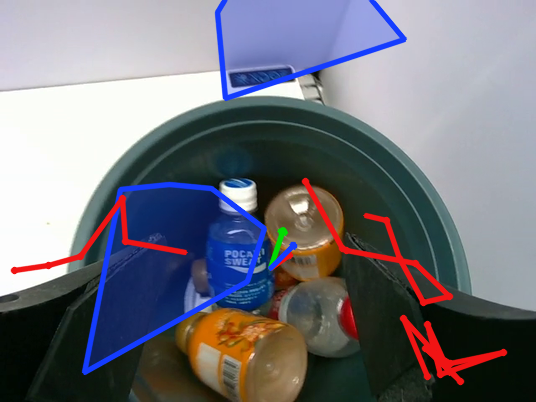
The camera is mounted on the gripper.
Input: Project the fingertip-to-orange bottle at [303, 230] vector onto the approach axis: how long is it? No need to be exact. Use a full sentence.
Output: Along the gripper's pointing direction, the orange bottle at [303, 230] lies ahead of the fingertips by 0.07 m.
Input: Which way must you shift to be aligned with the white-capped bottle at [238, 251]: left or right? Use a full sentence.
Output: Relative to the end effector, the white-capped bottle at [238, 251] falls on the left.
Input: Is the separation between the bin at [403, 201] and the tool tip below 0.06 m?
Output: No.
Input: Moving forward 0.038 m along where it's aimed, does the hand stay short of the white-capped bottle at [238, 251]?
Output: Yes.
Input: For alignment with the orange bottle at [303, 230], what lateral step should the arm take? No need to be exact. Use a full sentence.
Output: The left/right displacement of the orange bottle at [303, 230] relative to the tool tip is 0.03 m to the right.
